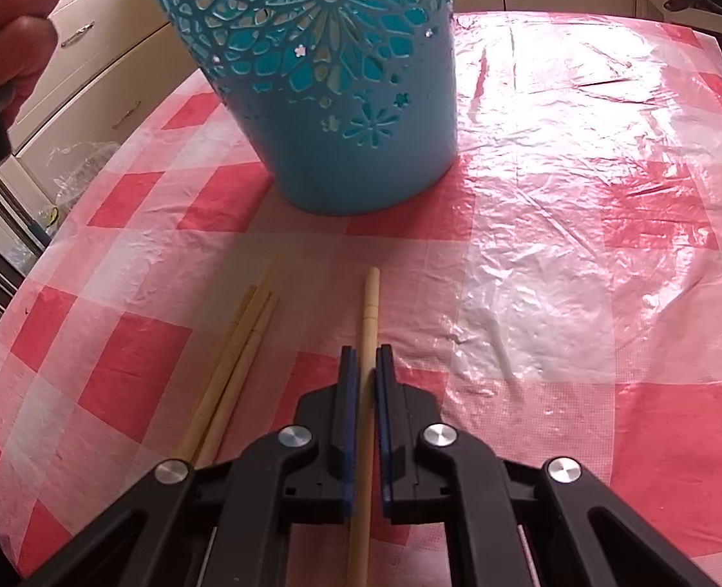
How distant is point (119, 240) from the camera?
222 millimetres

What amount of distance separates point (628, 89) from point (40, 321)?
40.6 centimetres

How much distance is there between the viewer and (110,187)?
0.267 meters

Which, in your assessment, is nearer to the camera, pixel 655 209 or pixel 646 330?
pixel 646 330

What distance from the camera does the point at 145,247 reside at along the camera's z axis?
20.9 centimetres

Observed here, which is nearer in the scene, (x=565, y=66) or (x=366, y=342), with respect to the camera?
(x=366, y=342)

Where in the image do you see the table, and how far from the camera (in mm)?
(488, 368), 120 mm

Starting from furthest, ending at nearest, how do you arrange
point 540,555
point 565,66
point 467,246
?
1. point 565,66
2. point 467,246
3. point 540,555

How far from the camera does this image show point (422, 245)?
0.157 meters

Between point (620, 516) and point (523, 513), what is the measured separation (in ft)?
0.068

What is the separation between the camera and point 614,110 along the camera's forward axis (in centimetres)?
17.1

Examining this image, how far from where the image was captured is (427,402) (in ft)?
0.314

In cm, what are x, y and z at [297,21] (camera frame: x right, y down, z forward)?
(-2.0, -8.2, 9.9)

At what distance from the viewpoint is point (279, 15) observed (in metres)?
0.097

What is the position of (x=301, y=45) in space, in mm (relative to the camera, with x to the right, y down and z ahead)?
(-19, -78, 107)

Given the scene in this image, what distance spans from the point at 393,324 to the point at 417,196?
2.57 inches

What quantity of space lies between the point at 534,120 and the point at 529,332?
0.127 metres

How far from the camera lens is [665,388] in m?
0.095
